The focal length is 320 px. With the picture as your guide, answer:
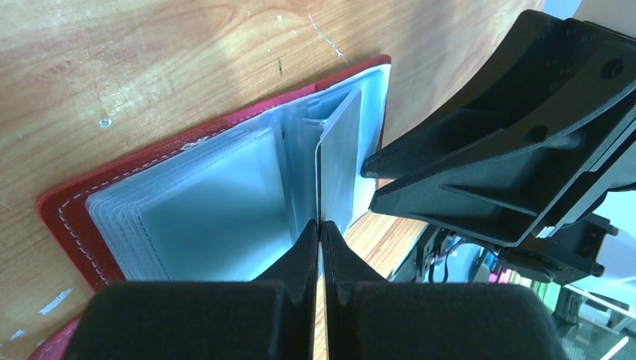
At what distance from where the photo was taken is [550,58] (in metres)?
0.159

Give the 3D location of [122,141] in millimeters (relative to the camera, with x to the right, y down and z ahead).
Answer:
(-57, -12, 92)

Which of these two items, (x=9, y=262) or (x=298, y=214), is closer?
(x=9, y=262)

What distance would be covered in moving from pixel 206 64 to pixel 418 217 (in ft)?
0.407

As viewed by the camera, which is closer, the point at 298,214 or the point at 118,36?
the point at 118,36

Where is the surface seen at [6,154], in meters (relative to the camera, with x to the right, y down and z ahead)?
(-0.073, -0.007, 0.074)

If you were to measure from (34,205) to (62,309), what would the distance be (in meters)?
0.035

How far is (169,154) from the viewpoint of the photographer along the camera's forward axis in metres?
0.103

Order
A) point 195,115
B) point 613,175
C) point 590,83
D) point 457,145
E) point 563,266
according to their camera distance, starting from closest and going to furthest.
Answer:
point 195,115, point 590,83, point 613,175, point 457,145, point 563,266

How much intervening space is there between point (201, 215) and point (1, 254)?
49 millimetres

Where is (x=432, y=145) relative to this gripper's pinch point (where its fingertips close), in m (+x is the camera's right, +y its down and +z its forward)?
(0.062, -0.040, 0.034)

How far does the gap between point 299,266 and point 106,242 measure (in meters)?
0.057

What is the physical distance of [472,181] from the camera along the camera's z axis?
0.158 meters

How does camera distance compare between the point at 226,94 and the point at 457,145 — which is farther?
the point at 457,145

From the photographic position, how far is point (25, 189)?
78 millimetres

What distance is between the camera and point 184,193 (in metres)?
0.102

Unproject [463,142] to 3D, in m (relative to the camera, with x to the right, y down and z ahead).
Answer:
(0.080, -0.024, 0.184)

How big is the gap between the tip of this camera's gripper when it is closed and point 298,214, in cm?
1.2

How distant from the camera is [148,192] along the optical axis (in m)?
0.094

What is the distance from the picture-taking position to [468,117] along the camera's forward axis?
174mm

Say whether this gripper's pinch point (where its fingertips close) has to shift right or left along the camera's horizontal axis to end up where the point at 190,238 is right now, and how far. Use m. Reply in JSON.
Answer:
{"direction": "left", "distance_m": 0.044}

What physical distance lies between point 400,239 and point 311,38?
226mm

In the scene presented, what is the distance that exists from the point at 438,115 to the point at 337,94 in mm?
63

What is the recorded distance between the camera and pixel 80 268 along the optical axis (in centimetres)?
9.2

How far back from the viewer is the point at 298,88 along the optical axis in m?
0.137

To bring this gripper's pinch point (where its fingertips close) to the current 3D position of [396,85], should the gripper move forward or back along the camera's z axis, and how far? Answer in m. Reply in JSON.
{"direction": "forward", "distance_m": 0.053}

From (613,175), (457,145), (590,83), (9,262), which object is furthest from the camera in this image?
(457,145)
